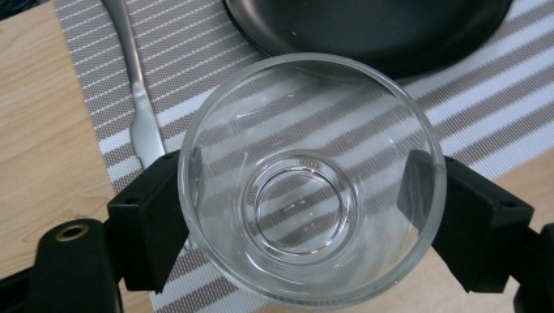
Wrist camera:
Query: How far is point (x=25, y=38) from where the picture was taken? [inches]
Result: 9.4 inches
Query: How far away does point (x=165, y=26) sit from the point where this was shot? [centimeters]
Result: 23.1 centimeters
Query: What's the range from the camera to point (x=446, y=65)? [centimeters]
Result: 17.5 centimeters
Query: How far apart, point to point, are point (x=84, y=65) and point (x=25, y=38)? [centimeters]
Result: 6.5 centimeters
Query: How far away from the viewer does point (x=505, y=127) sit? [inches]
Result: 7.4 inches
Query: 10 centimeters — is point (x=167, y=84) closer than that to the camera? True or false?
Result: false
